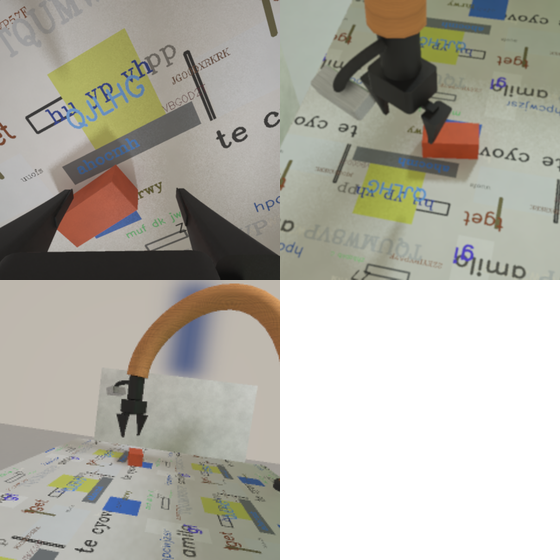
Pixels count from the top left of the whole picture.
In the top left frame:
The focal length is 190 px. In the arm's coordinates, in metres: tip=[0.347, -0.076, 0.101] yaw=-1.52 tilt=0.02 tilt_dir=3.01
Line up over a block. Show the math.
Block: pixel (99, 206)
Spot straight below the gripper: (129, 156)
Error right in the picture ≈ -0.027 m
Error up in the picture ≈ -0.036 m
Picture right, in the arm's axes = (cos(yaw), sin(yaw)) = (cos(-1.52), sin(-1.52)) = (0.051, -0.999)
Picture up, in the arm's axes = (-sin(yaw), cos(yaw)) = (0.999, 0.051)
Move = error right × picture right + error up × picture up = -0.027 × (0.051, -0.999) + (-0.036) × (0.999, 0.051) = (-0.037, 0.025) m
New position = tip + move = (0.347, -0.076) + (-0.037, 0.025) = (0.310, -0.051) m
Length of the move = √((-0.037)² + 0.025²) = 0.045 m
Lined up to begin with (within 0.02 m)? 0.045 ≥ 0.02, so no
